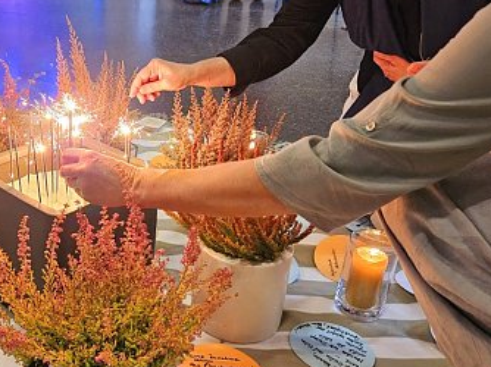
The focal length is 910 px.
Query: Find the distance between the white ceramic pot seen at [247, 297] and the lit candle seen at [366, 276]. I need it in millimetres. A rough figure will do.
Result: 197 mm
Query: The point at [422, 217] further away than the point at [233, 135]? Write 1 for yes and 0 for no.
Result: 0
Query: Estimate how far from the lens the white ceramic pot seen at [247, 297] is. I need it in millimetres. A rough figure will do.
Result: 1242 mm
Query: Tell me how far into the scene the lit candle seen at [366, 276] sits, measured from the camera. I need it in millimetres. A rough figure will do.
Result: 1316 mm
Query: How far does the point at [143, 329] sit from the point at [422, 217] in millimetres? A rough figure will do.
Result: 356 mm
